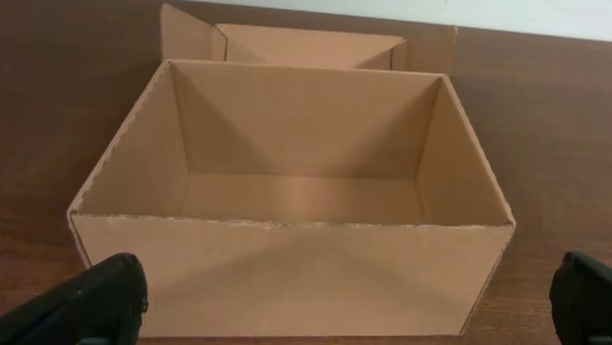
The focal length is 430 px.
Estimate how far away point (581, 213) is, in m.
0.340
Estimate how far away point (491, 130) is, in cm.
42.2
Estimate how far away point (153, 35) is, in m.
0.510
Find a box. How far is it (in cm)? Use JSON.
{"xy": [292, 188], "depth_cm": 33.1}
